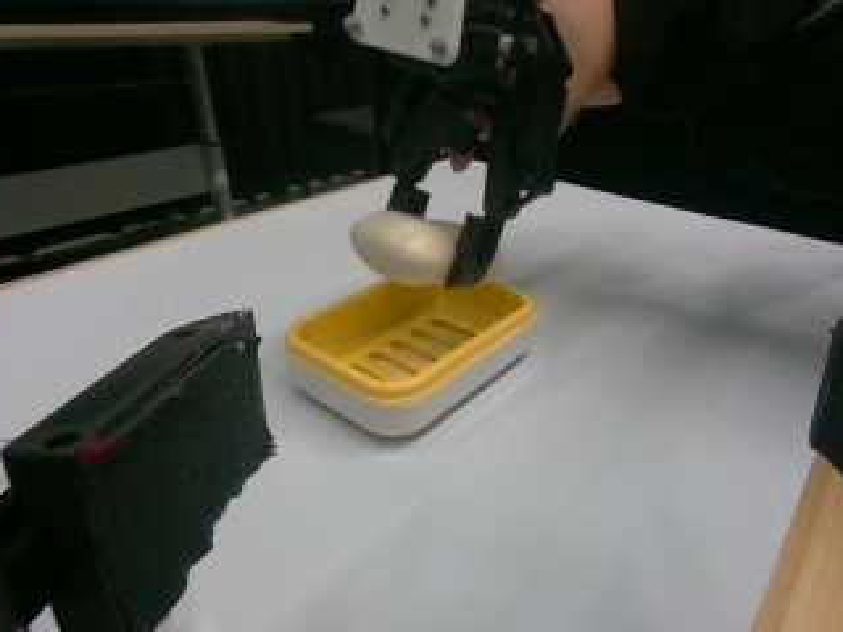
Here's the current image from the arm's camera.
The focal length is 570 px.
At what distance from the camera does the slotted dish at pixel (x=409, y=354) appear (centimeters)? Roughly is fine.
Close to 33 centimeters.
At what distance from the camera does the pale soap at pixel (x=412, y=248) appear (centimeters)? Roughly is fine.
Close to 27 centimeters.
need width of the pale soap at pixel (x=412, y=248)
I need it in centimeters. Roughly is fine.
Somewhere near 3 centimeters.
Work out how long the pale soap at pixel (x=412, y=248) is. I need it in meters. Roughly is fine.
My estimate is 0.05 meters.
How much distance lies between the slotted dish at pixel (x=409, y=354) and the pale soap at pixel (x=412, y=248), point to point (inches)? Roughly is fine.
Roughly 3 inches in a straight line.
